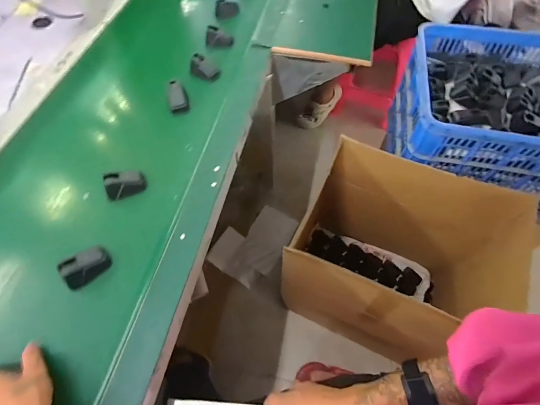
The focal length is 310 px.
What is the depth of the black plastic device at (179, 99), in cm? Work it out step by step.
Edges: (174, 80), (181, 113)
Physical span ≈ 7.2 cm
Span in pixels = √((181 - 174)² + (113 - 80)²) = 34 px
Depth = focal length · physical span / span in pixels = 310 · 7.2 / 34 = 65.6 cm
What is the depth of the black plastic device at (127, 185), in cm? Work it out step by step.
Edges: (104, 188), (146, 179)
Physical span ≈ 7.6 cm
Span in pixels = √((146 - 104)² + (188 - 179)²) = 43 px
Depth = focal length · physical span / span in pixels = 310 · 7.6 / 43 = 54.8 cm
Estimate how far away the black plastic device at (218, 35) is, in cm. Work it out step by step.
Edges: (205, 38), (233, 38)
Physical span ≈ 7.1 cm
Span in pixels = 233 - 205 = 28 px
Depth = focal length · physical span / span in pixels = 310 · 7.1 / 28 = 78.6 cm
